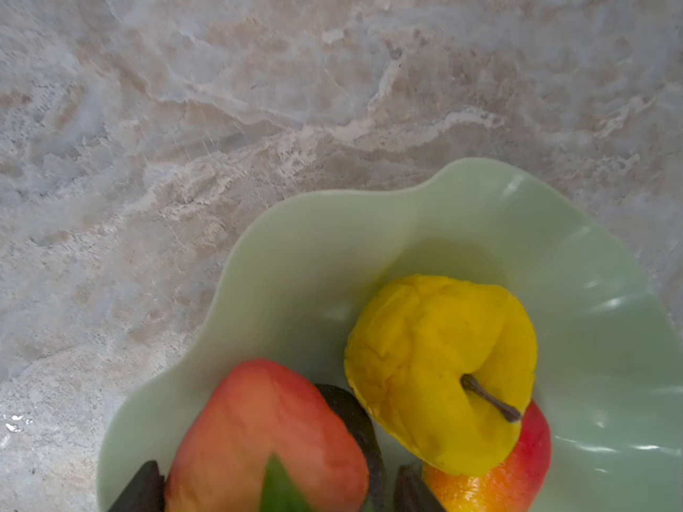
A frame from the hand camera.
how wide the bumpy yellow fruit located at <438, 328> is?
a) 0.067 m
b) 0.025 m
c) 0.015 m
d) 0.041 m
a
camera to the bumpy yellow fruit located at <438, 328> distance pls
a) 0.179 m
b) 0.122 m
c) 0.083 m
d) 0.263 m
b
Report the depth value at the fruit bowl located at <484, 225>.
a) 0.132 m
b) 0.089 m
a
